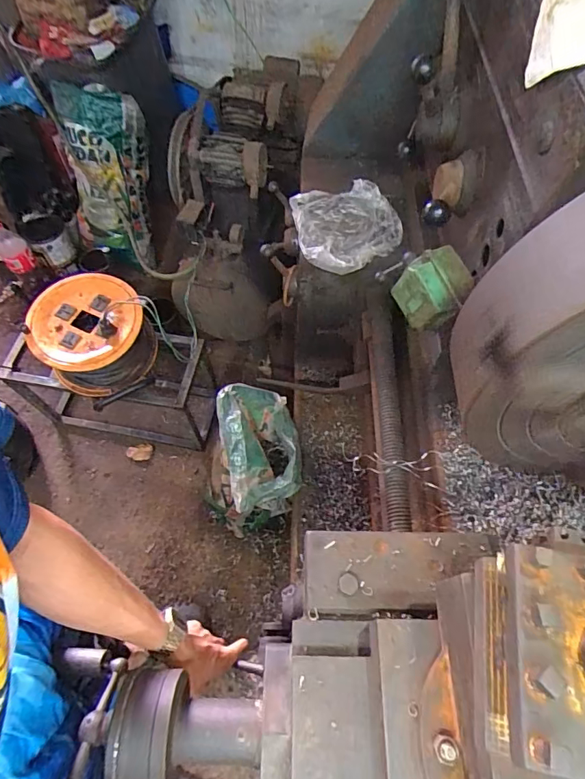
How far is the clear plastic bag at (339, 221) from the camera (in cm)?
94.2
